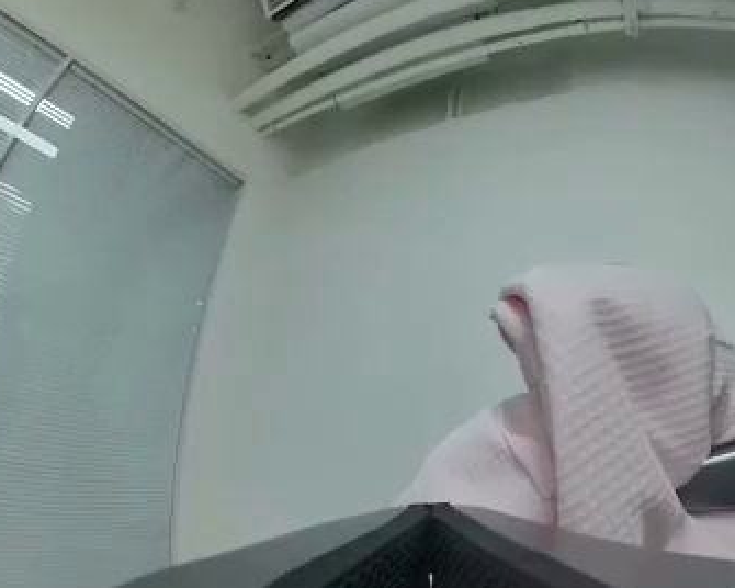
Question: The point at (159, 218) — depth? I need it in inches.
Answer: 57

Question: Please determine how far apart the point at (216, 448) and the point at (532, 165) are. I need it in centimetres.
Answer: 190

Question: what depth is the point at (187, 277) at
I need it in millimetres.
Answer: 1528

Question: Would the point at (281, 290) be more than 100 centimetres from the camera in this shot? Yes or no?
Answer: yes

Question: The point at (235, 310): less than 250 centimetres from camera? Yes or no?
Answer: yes

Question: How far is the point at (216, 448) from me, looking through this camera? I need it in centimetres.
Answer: 146

